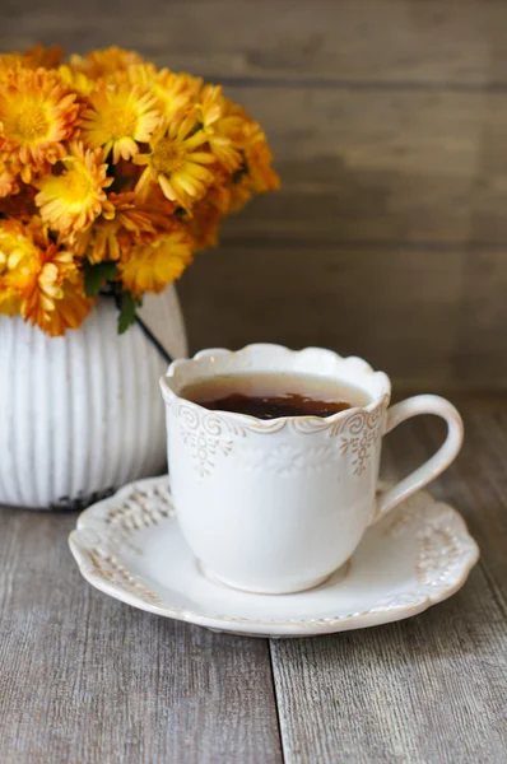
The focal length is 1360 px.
How long is the white saucer seen at (x=344, y=601) please?
Answer: 153 mm.
Determine the physical width of the cup handle seen at (x=432, y=461).
Answer: 29 mm.
Does the white teacup seen at (x=285, y=469) stretch wider than 50 mm? (Y/N)
Answer: Y.
